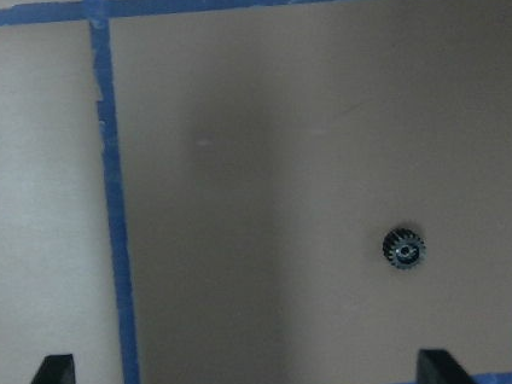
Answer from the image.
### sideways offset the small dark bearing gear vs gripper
right: 0.102 metres

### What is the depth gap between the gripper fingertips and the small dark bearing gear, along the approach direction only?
0.158 metres

